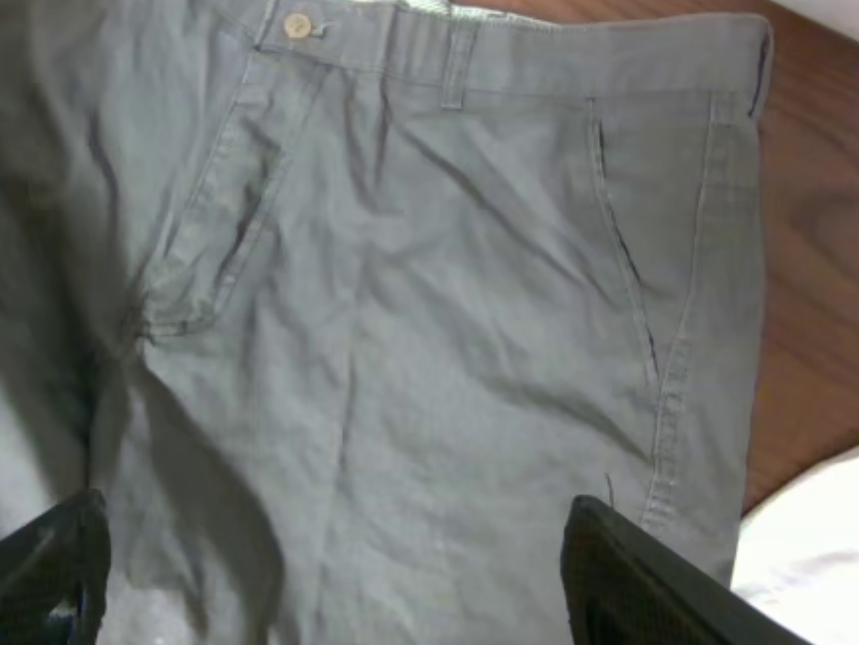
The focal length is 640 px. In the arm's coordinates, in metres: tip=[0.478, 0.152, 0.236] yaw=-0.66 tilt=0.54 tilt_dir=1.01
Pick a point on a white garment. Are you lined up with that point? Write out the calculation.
White garment: at (854, 568)
Going straight down, the gripper lands at: (367, 426)
Gap right in the picture ≈ 0.224 m
Gap up in the picture ≈ -0.063 m
Picture right, in the arm's axes = (cos(yaw), sin(yaw)) = (cos(-0.66), sin(-0.66)) = (0.790, -0.613)
Picture up, in the arm's axes = (-sin(yaw), cos(yaw)) = (0.613, 0.790)
Move = gap right × picture right + gap up × picture up = 0.224 × (0.790, -0.613) + (-0.063) × (0.613, 0.790) = (0.138, -0.187) m
Goal = tip + move = (0.478, 0.152) + (0.138, -0.187) = (0.616, -0.035) m
Length of the move = √(0.138² + (-0.187)²) = 0.232 m
Lined up (within 0.02 m)? 0.232 ≥ 0.02, so no
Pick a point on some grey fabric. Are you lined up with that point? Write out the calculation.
Grey fabric: at (317, 289)
Going straight down, the gripper lands at: (367, 426)
Gap right in the picture ≈ -0.026 m
Gap up in the picture ≈ 0.070 m
Picture right, in the arm's axes = (cos(yaw), sin(yaw)) = (cos(-0.66), sin(-0.66)) = (0.790, -0.613)
Picture up, in the arm's axes = (-sin(yaw), cos(yaw)) = (0.613, 0.790)
Move = gap right × picture right + gap up × picture up = -0.026 × (0.790, -0.613) + 0.070 × (0.613, 0.790) = (0.022, 0.071) m
Goal = tip + move = (0.478, 0.152) + (0.022, 0.071) = (0.500, 0.223) m
Length of the move = √(0.022² + 0.071²) = 0.074 m
Lined up (within 0.02 m)? 0.074 ≥ 0.02, so no
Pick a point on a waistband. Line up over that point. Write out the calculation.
Waistband: at (497, 54)
Going straight down, the gripper lands at: (367, 426)
Gap right in the picture ≈ 0.070 m
Gap up in the picture ≈ 0.197 m
Picture right, in the arm's axes = (cos(yaw), sin(yaw)) = (cos(-0.66), sin(-0.66)) = (0.790, -0.613)
Picture up, in the arm's axes = (-sin(yaw), cos(yaw)) = (0.613, 0.790)
Move = gap right × picture right + gap up × picture up = 0.070 × (0.790, -0.613) + 0.197 × (0.613, 0.790) = (0.176, 0.113) m
Goal = tip + move = (0.478, 0.152) + (0.176, 0.113) = (0.654, 0.265) m
Length of the move = √(0.176² + 0.113²) = 0.209 m
Already lined up (within 0.02 m)? 0.209 ≥ 0.02, so no
